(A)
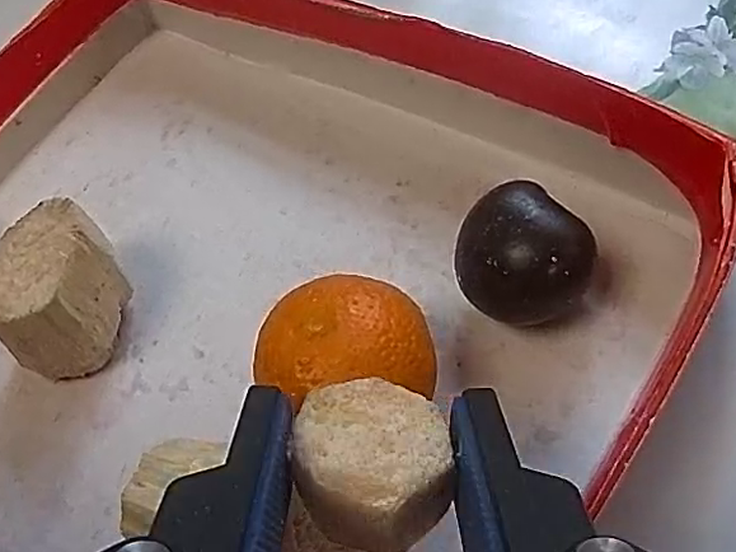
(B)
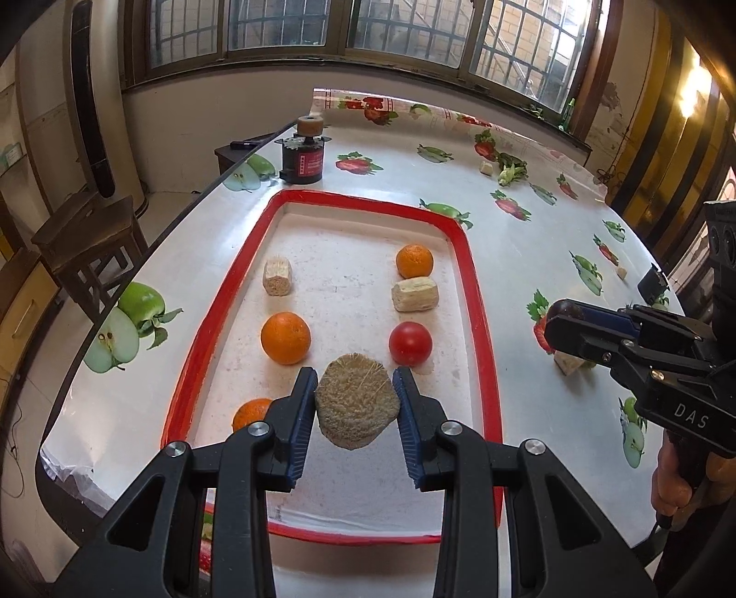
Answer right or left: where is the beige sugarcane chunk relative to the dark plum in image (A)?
left
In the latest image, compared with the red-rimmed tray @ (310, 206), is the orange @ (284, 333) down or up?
down
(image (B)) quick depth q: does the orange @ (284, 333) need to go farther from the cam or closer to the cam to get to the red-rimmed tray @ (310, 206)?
farther
